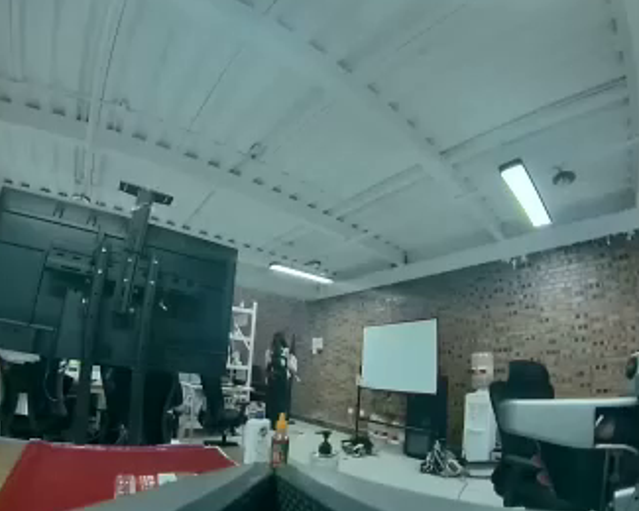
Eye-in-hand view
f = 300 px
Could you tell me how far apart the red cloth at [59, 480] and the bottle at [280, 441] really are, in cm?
62.4
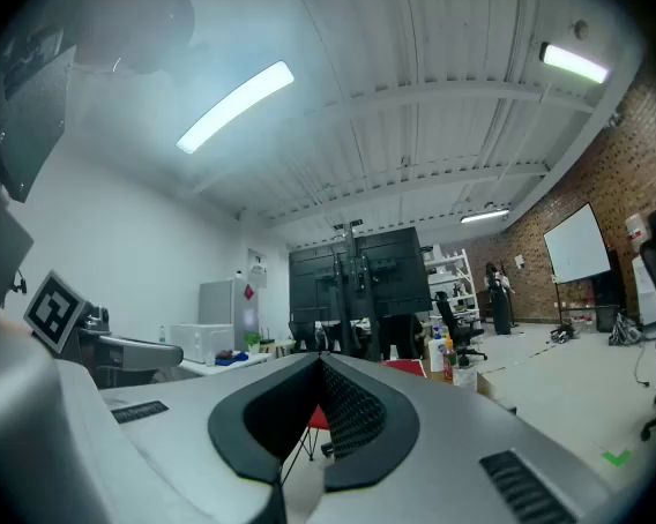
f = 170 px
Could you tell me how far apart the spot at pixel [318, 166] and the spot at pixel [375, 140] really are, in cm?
86.5
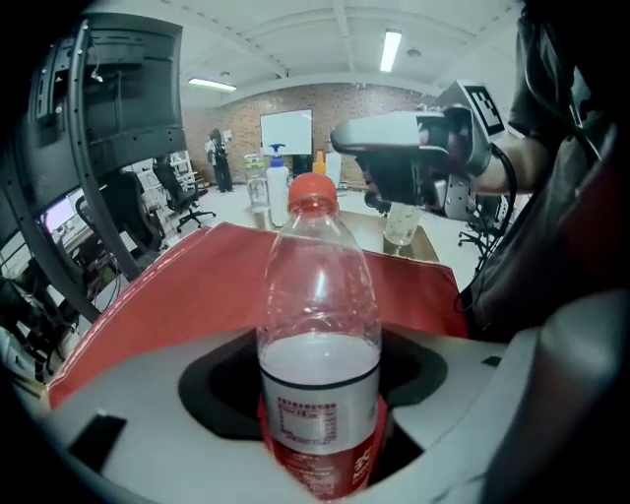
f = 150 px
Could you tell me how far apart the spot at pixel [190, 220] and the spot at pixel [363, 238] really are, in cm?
300.7
